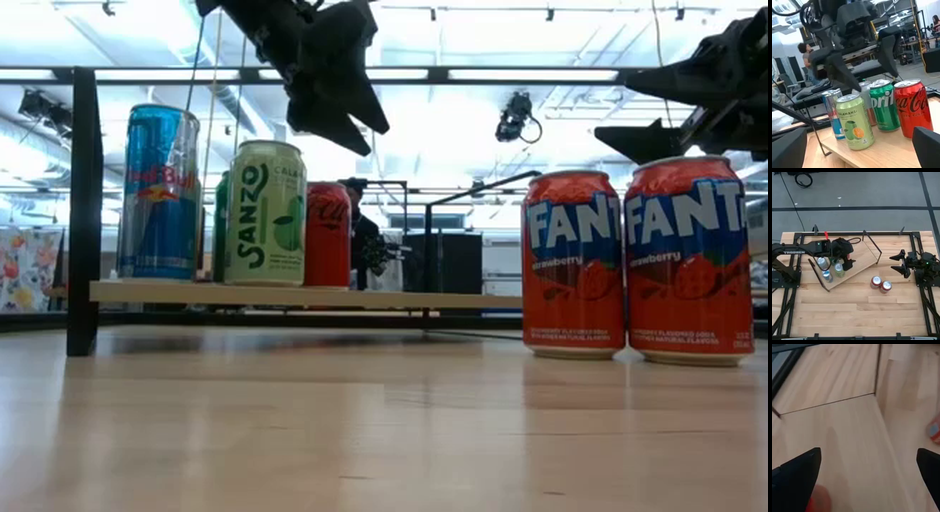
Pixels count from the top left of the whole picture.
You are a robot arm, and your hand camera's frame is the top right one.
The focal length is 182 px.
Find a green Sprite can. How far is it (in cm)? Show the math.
Pixel: (885, 107)
Opposite edges: (879, 79), (888, 131)
Size in the image = √((888 − 879)² + (131 − 79)²) = 53 px
True size ≈ 13.3 cm
Distance = focal length × true size / size in the image = 182 × 13.3 / 53 = 45.7 cm
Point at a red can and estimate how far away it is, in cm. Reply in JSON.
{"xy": [913, 107], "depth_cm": 36.6}
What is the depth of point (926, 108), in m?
0.374
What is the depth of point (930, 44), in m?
4.511
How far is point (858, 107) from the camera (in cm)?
39.2
